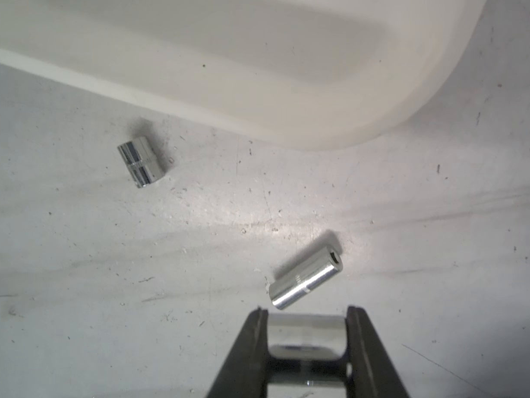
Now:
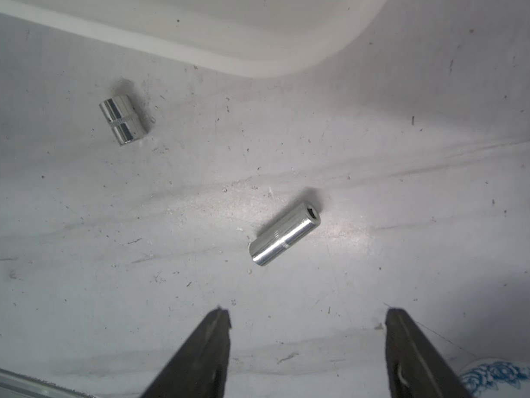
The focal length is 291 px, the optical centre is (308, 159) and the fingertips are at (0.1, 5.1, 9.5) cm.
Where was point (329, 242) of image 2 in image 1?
[349, 284]
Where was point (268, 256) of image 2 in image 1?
[288, 301]
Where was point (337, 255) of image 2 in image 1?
[357, 297]
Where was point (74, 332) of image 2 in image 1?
[76, 371]
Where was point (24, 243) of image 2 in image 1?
[26, 280]
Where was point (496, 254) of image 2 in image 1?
[516, 298]
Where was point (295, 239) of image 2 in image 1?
[316, 284]
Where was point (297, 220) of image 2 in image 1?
[319, 265]
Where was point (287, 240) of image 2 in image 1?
[308, 285]
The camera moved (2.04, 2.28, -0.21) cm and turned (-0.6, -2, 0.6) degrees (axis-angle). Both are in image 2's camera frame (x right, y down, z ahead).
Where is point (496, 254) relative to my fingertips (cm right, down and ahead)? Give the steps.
Match in image 1: (516, 298)
Lens distortion: small, but non-square pixels can throw off triangulation
Estimated depth ≈ 17.6 cm
Right of the camera ≈ 11.5 cm
Down from the camera ≈ 5.4 cm
Offset = (right, down, depth) − fingertips = (11.5, 5.4, 17.6) − (0.1, 5.1, 9.5) = (11.4, 0.3, 8.1) cm
If I closed now, would that point be between the fingertips? no
